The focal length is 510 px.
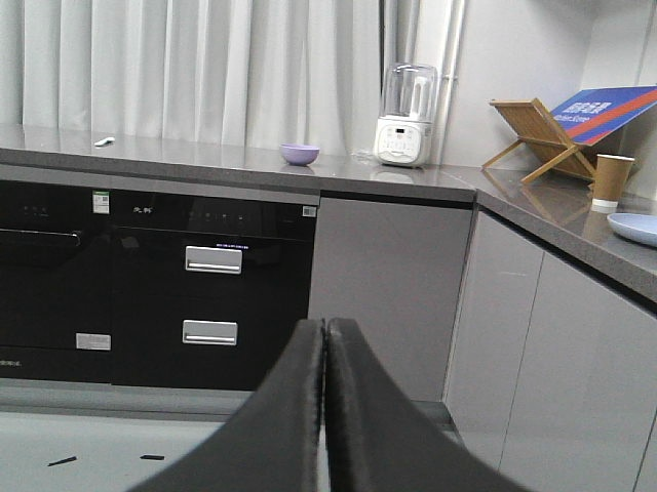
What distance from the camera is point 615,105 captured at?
164.9 cm

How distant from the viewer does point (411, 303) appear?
1.604m

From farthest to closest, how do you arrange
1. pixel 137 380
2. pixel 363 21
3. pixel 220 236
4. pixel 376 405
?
pixel 363 21, pixel 137 380, pixel 220 236, pixel 376 405

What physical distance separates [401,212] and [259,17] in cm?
101.0

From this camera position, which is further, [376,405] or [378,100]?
[378,100]

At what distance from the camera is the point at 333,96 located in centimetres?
202.3

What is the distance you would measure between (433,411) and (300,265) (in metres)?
0.689

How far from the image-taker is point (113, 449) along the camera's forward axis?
4.930 feet

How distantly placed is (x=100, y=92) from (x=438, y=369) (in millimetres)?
1620

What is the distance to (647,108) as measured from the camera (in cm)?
146.9

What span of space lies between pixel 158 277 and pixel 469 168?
1.228 meters

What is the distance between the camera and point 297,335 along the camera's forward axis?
10.4 cm

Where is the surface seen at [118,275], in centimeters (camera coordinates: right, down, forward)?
(-62.0, 13.5, 151.9)

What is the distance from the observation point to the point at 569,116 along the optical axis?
186.0cm

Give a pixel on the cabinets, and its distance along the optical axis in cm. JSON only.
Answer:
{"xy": [390, 298], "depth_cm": 159.4}

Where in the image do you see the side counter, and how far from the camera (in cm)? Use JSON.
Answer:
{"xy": [554, 220], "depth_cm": 112.2}

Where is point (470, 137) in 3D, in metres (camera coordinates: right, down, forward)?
(0.581, -0.375, 2.072)

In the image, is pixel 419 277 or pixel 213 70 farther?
pixel 213 70

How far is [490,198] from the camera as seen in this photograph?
1.410 meters
